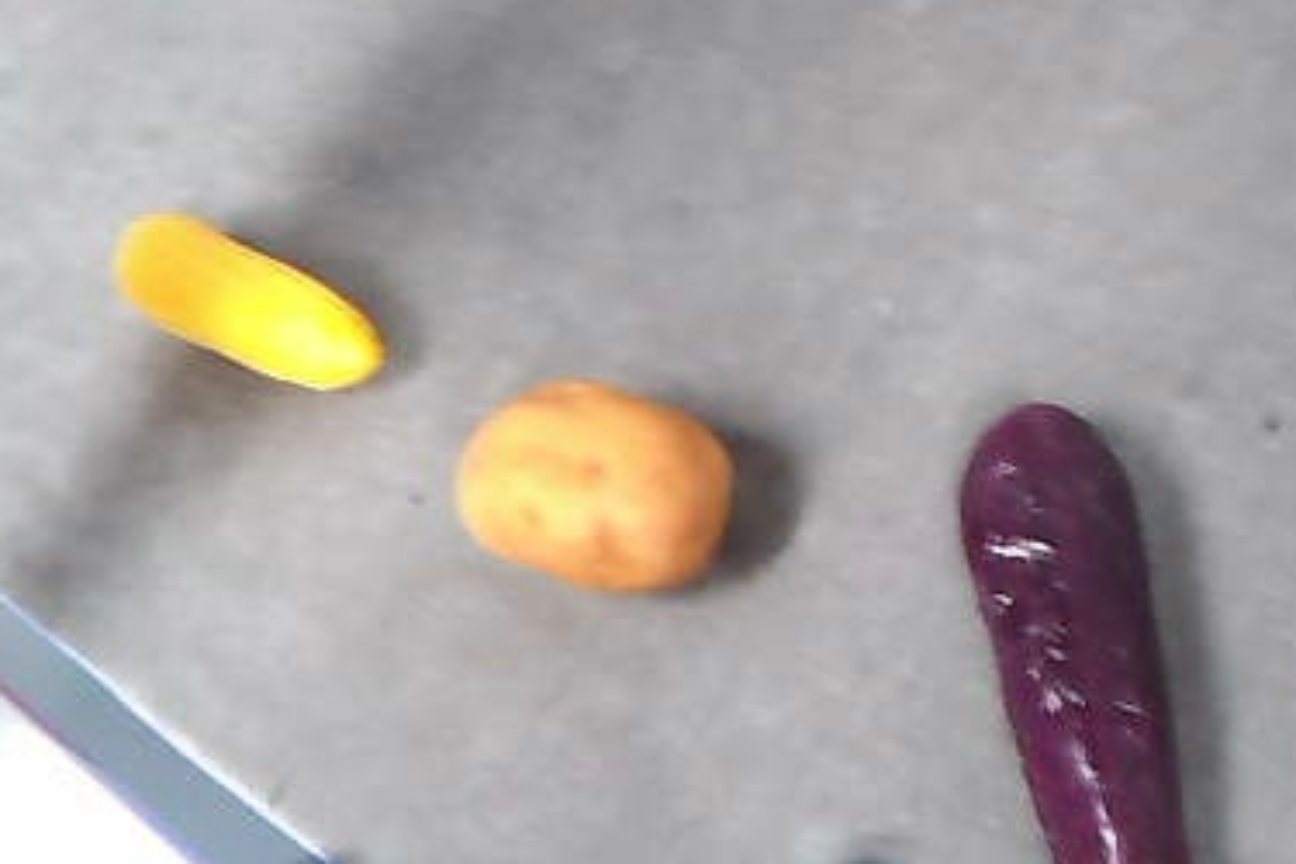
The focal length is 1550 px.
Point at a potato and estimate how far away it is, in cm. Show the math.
Position in the image: (592, 485)
Opposite edges: (471, 441), (722, 529)
Span in pixels = √((722 - 471)² + (529 - 441)²) = 266 px
Actual span ≈ 8.4 cm
Depth = focal length × actual span / span in pixels = 1550 × 8.4 / 266 = 48.9 cm
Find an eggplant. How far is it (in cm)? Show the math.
Position in the image: (1045, 502)
Opposite edges: (1016, 741), (1167, 703)
Span in pixels = √((1167 - 1016)² + (741 - 703)²) = 156 px
Actual span ≈ 3.8 cm
Depth = focal length × actual span / span in pixels = 1550 × 3.8 / 156 = 37.8 cm
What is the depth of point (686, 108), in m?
0.571
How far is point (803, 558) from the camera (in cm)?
47.9
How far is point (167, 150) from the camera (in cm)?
68.5
